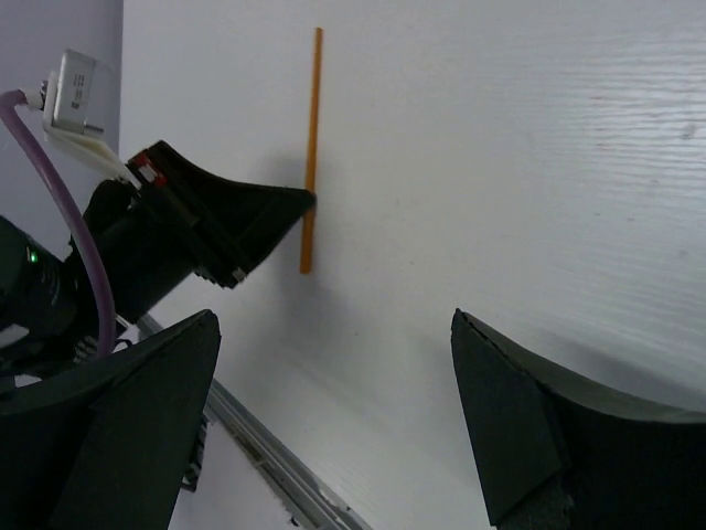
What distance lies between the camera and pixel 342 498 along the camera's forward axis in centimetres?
33.5

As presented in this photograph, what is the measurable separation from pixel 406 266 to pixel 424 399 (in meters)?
0.085

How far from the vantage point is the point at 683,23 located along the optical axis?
17.1 cm

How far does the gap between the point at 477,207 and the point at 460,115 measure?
54 millimetres

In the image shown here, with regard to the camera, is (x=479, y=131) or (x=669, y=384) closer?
(x=669, y=384)

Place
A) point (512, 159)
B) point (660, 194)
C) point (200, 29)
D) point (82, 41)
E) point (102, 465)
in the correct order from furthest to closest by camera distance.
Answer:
1. point (82, 41)
2. point (200, 29)
3. point (512, 159)
4. point (660, 194)
5. point (102, 465)

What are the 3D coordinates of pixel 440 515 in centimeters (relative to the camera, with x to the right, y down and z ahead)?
(5.5, 15.2, 26.8)

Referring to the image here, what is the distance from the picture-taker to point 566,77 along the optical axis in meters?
0.203

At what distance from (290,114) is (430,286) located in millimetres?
195

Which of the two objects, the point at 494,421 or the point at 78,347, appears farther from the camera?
the point at 78,347

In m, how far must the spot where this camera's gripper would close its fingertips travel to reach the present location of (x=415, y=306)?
0.133

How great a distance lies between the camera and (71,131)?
0.231 metres

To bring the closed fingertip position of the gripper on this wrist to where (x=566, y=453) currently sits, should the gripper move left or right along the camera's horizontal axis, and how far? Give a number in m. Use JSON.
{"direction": "right", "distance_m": 0.042}

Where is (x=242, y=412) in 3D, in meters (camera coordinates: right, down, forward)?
(-0.114, 0.144, 0.442)

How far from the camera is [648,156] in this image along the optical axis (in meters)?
0.182

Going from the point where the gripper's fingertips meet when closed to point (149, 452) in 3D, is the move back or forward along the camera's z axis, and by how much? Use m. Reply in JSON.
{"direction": "back", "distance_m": 0.052}

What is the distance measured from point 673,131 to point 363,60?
194 millimetres

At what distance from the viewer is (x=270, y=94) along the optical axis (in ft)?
1.233

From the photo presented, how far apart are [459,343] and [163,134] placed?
538mm

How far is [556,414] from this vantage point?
0.074 m

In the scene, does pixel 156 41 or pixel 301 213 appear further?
pixel 156 41

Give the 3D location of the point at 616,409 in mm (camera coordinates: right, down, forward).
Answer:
(42, 22, 68)

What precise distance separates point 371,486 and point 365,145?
0.243 metres

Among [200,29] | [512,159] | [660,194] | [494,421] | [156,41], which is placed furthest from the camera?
[156,41]

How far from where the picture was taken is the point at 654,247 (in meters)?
0.181

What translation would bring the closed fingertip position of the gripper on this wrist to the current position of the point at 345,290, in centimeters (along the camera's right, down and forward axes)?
(0.1, -0.2, 17.0)

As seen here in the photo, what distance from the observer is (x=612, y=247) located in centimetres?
19.3
